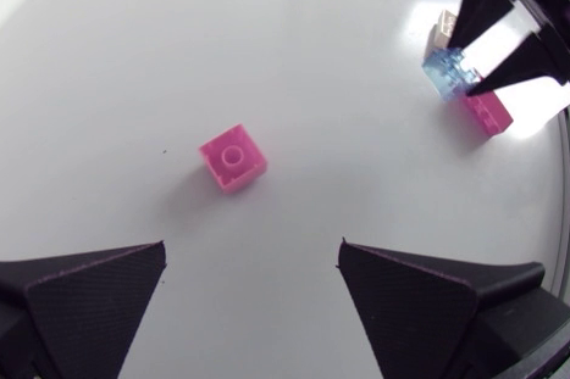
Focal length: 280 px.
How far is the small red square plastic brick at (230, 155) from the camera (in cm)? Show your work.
True span ≈ 3.5 cm
Opposite edges: (218, 136), (248, 182)
Span in the image = √((248 − 218)² + (182 − 136)²) = 55 px
Depth = focal length × true span / span in the image = 280 × 3.5 / 55 = 17.8 cm
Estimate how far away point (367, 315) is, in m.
0.079
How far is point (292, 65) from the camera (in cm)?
21.4
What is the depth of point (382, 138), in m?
0.192
